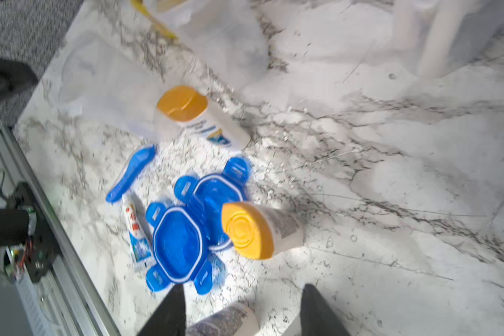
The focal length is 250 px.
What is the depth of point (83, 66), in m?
0.25
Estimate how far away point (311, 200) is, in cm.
26.3
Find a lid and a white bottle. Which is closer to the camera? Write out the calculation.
Lid: at (246, 229), depth ≈ 16.0 cm
White bottle: at (187, 107), depth ≈ 20.9 cm
Comparison: 16.0 < 20.9
Closer to the camera: lid
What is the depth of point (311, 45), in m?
0.30
